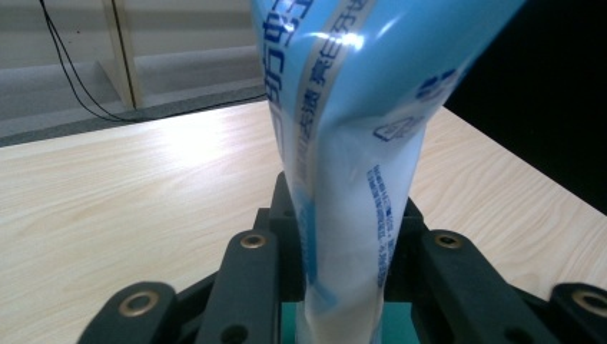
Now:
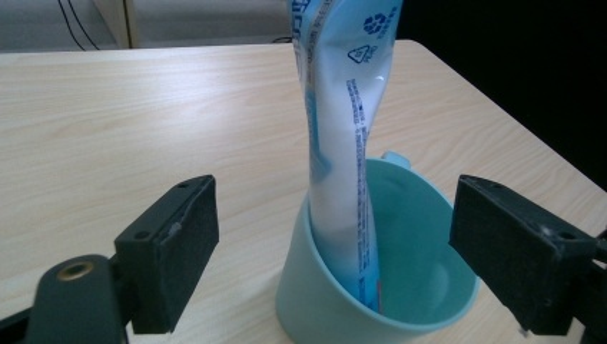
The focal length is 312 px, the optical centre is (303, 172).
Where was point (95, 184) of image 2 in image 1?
[59, 285]
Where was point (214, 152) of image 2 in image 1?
[187, 232]
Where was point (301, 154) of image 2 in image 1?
hidden
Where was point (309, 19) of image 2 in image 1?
moved
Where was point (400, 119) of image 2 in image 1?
hidden
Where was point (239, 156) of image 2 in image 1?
[214, 234]
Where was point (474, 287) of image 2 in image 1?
out of view
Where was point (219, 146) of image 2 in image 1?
[193, 225]
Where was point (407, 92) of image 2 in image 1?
hidden
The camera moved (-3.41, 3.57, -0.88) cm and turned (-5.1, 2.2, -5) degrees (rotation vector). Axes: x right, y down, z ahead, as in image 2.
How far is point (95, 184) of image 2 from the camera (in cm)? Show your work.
Match in image 1: (59, 285)
Lens distortion: small
With the camera's turn undone = (59, 285) rotated by (5.1, -2.2, 5) degrees = (38, 235)
Parallax in x = 38 - 95 = -57 px
Pixels from centre = 38 - 303 = -265 px
Depth = (focal length * move right - pixels from centre * move ahead) / parallax = (312 * (-3.41) - (-265) * (-0.88)) / (-57) = (-1063.92 - 233.2) / (-57) = -1297.12 / (-57) = 22.8 cm
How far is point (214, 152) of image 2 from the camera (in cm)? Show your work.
Match in image 1: (187, 232)
Lens distortion: small
With the camera's turn undone = (187, 232) rotated by (5.1, -2.2, 5) degrees = (171, 194)
Parallax in x = 171 - 214 = -43 px
Pixels from centre = 171 - 303 = -132 px
Depth = (focal length * move right - pixels from centre * move ahead) / parallax = (312 * (-3.41) - (-132) * (-0.88)) / (-43) = (-1063.92 - 116.16) / (-43) = -1180.08 / (-43) = 27.4 cm
